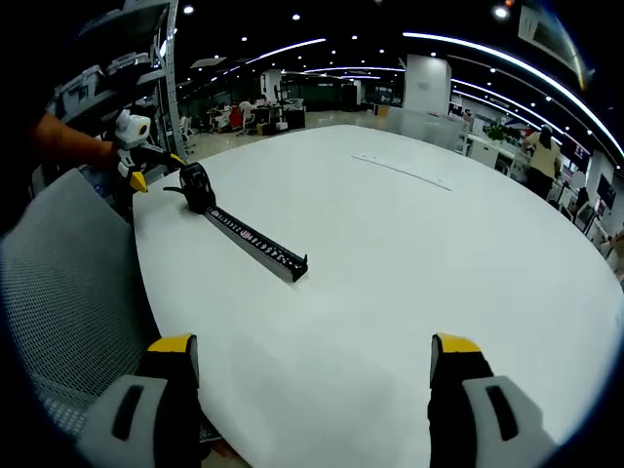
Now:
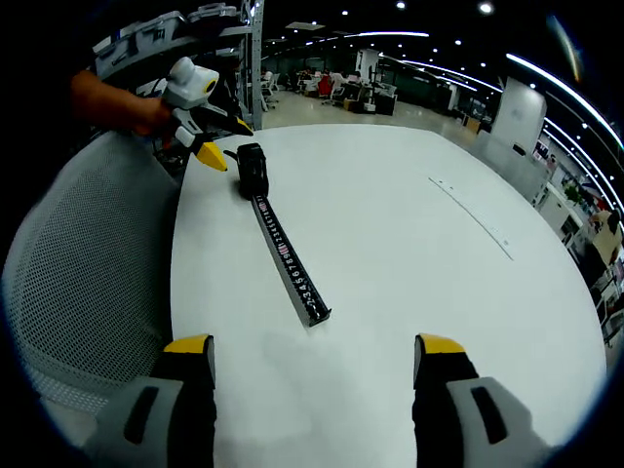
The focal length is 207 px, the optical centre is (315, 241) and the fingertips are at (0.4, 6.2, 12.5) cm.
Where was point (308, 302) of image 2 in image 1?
[284, 262]
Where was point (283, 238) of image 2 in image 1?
[242, 227]
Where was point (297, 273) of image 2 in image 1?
[265, 245]
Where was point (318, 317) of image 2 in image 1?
[298, 269]
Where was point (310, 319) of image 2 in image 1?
[292, 273]
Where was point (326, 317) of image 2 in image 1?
[305, 267]
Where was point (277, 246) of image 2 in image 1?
[239, 234]
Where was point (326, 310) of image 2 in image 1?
[302, 261]
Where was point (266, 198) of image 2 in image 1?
[216, 206]
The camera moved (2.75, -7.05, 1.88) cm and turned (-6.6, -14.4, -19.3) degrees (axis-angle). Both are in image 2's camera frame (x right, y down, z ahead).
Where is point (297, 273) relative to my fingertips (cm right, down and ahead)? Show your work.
In image 1: (265, 245)
Lens distortion: small
Without the rotation = (265, 245) rotated by (6.6, 14.4, 19.3) degrees = (322, 214)
Shift in y = 214 - 273 = -59 px
Pixels from centre = 214 - 241 = -27 px
Depth = (focal length × move down - pixels from centre × move ahead) / shift = (207 × (-7.05) - (-27) × 1.88) / (-59) = (-1459.35 - (-50.76)) / (-59) = -1408.59 / (-59) = 23.9 cm
Right of the camera = (x - centre x) × depth / focal length = (297 - 315) × 23.9 / 207 = -2.1 cm
Down from the camera = (y - centre y) × depth / focal length = (273 - 241) × 23.9 / 207 = 3.7 cm
Offset = (right, down, depth) - fingertips = (-2.1, 3.7, 23.9) - (0.4, 6.2, 12.5) = (-2.5, -2.5, 11.4) cm
If I closed now, would that point be between the fingertips? no
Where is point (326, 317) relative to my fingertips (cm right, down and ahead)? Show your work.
In image 1: (305, 267)
Lens distortion: small
Without the rotation = (305, 267) rotated by (6.6, 14.4, 19.3) degrees = (352, 248)
Shift in y = 248 - 317 = -69 px
Pixels from centre = 248 - 241 = 7 px
Depth = (focal length × move down - pixels from centre × move ahead) / shift = (207 × (-7.05) - 7 × 1.88) / (-69) = (-1459.35 - 13.16) / (-69) = -1472.51 / (-69) = 21.3 cm
Right of the camera ≈ 1.1 cm
Down from the camera ≈ 8.3 cm
Offset = (right, down, depth) - fingertips = (1.1, 8.3, 21.3) - (0.4, 6.2, 12.5) = (0.7, 2.1, 8.8) cm
If I closed now, would that point be between the fingertips? no
